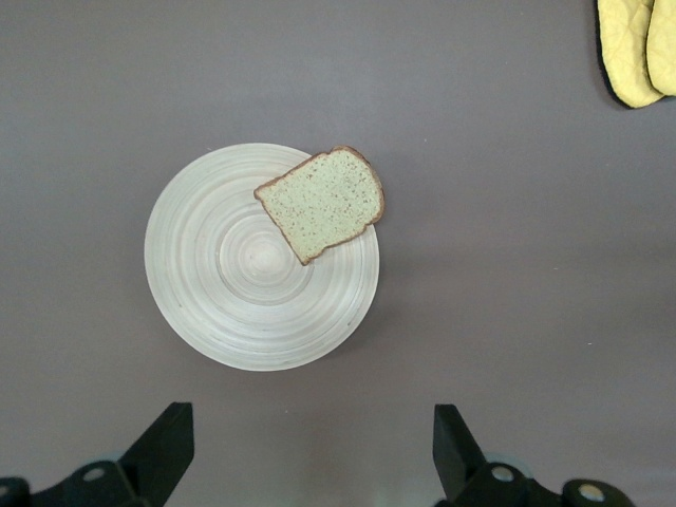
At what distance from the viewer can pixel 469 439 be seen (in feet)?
0.403

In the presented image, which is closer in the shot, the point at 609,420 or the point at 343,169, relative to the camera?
the point at 343,169

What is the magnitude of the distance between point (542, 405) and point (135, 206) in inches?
25.65

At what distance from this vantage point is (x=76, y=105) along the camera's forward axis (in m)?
0.514

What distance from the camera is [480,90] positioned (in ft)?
1.713

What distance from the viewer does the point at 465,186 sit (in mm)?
546

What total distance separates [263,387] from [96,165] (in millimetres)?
379

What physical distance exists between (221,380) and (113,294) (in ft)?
0.637

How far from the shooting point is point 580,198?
1.807ft

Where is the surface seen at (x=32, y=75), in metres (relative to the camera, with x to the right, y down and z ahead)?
(-0.385, -0.228, 0.506)

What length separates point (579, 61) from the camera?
51.7 centimetres

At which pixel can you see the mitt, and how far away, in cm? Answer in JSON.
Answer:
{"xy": [633, 47], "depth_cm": 49.6}

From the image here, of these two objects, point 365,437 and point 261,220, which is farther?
point 365,437

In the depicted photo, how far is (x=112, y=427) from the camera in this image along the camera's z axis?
60.6 centimetres

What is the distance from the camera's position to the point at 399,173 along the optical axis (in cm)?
54.2

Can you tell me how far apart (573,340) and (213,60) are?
624mm

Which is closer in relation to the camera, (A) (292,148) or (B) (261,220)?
(A) (292,148)

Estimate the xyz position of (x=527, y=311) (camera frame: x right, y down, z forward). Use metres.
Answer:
(0.266, 0.076, 0.583)
